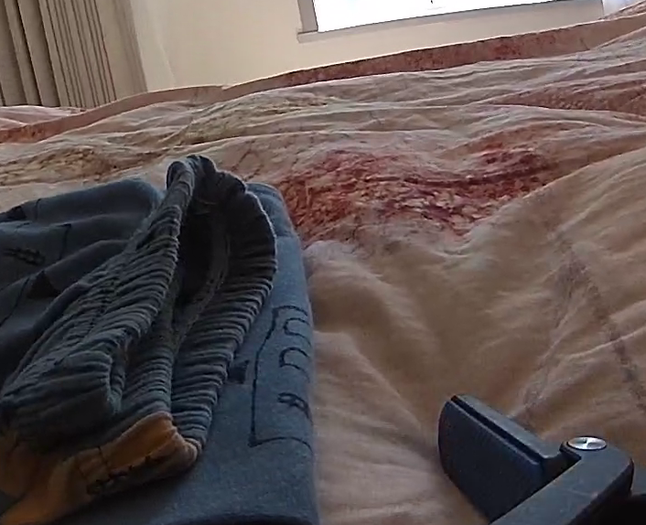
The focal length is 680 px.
Subtracting the depth of pixel (466, 326) from that of pixel (500, 101) gives 9.2 in.
Measured in 3D, the distance from pixel (363, 322) to pixel (64, 171) is 11.6 in.
The straight-line distance between pixel (466, 326) and pixel (126, 451) is 3.5 in.
Pixel (203, 468) lies at a distance from pixel (500, 101) of about 13.3 in.
The distance from the camera to pixel (126, 451) is 4.4 in.
Comparing pixel (72, 5) and pixel (363, 322), the smaller distance from the camera belongs to pixel (363, 322).
Relative to the camera, pixel (64, 171) sits at a depth of 15.9 in.
